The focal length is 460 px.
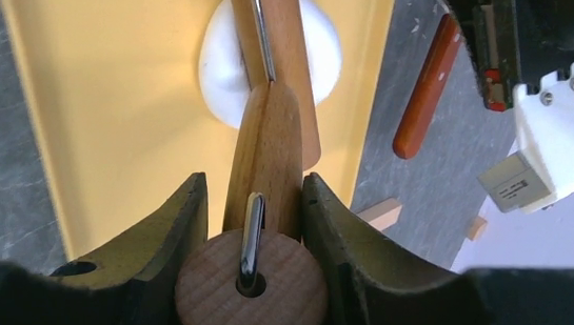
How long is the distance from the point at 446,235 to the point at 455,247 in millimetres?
91

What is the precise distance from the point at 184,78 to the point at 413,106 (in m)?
0.202

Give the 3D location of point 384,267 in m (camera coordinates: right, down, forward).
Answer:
(0.016, 0.017, 0.077)

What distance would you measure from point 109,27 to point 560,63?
196mm

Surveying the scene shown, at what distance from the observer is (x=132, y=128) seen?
0.718 feet

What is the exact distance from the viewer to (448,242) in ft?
2.348

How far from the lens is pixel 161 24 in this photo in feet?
0.657

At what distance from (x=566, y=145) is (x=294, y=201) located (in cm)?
14.3

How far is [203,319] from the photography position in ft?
0.281

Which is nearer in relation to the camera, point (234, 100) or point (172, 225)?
point (172, 225)

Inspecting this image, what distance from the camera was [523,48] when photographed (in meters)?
0.191

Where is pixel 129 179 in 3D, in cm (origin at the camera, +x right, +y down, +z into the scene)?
(-8.3, 0.9, 23.4)

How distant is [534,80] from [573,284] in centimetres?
18.8

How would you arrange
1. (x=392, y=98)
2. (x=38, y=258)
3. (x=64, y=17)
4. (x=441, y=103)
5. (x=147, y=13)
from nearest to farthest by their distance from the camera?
(x=64, y=17), (x=147, y=13), (x=38, y=258), (x=392, y=98), (x=441, y=103)

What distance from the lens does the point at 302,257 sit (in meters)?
0.099

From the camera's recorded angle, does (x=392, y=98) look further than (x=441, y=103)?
No

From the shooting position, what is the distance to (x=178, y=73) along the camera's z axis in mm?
220

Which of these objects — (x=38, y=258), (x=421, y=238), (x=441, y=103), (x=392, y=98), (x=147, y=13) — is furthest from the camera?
(x=421, y=238)

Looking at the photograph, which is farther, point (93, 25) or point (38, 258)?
point (38, 258)

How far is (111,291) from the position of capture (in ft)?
0.175

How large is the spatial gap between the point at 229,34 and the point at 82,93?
7.1cm

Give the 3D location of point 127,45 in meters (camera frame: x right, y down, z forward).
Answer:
(-0.071, -0.052, 0.194)

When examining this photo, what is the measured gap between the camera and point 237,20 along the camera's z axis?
0.204 m
